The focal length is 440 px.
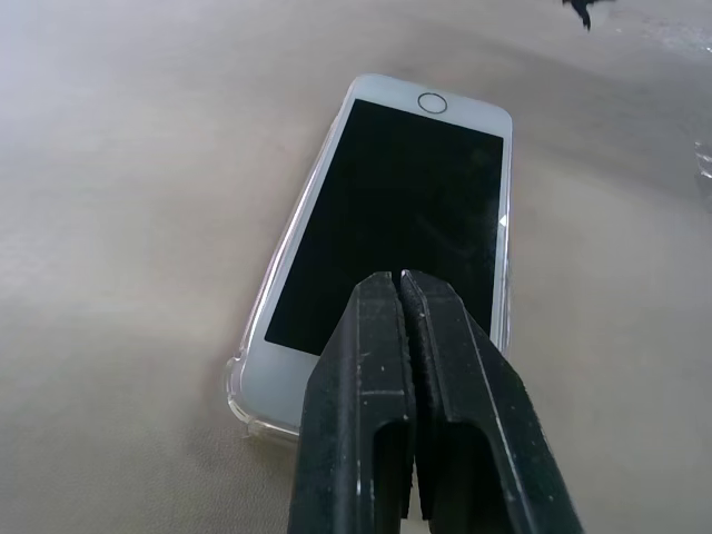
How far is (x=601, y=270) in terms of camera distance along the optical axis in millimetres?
124

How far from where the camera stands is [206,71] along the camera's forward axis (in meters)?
0.150

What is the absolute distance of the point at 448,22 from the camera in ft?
0.633

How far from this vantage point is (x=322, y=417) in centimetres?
6.0

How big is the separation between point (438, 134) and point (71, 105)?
4.51 inches

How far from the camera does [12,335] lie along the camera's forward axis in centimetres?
9.3

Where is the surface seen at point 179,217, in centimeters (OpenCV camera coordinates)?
(-4.6, -1.3, 11.4)

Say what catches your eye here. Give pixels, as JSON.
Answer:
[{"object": "clear plastic phone case", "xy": [236, 392]}]

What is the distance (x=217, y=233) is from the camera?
11.3 cm

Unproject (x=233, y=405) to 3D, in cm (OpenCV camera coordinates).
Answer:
(-2.5, 2.8, 9.0)

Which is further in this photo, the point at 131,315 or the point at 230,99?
the point at 230,99

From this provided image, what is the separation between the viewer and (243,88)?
14.7cm

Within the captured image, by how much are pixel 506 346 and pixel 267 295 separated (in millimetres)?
58

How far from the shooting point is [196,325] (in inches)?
3.89

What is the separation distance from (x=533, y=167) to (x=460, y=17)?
97 mm

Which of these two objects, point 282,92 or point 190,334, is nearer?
point 190,334

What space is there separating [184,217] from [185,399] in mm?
48

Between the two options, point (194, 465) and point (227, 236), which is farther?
point (227, 236)
